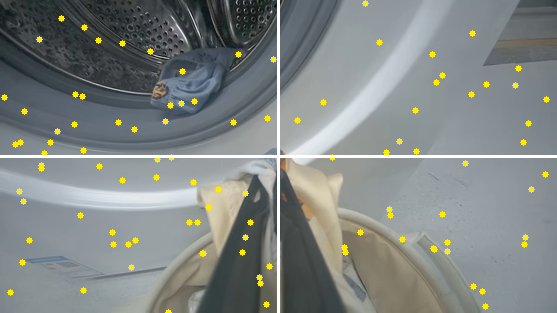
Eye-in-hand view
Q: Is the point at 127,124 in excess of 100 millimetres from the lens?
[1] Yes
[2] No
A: 1
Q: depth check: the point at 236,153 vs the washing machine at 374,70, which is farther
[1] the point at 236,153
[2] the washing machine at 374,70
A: 1
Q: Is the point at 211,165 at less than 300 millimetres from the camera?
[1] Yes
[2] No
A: 1
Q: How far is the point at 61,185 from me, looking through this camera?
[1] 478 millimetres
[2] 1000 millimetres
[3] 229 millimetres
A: 3
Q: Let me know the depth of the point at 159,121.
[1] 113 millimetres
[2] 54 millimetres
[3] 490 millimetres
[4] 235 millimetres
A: 4
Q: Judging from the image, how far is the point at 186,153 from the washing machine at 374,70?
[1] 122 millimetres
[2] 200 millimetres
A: 2
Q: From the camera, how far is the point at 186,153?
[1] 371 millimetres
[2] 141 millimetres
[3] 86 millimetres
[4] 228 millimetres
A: 4
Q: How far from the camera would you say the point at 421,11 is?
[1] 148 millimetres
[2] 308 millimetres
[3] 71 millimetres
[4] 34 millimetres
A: 1
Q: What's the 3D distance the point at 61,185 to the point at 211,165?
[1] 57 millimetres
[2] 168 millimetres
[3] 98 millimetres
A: 2
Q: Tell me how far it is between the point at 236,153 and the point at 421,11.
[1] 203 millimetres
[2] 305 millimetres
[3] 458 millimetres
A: 1
